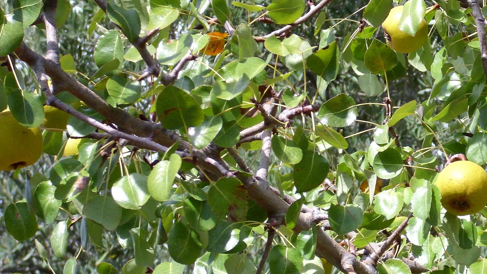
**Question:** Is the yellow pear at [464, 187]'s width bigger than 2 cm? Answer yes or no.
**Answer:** yes

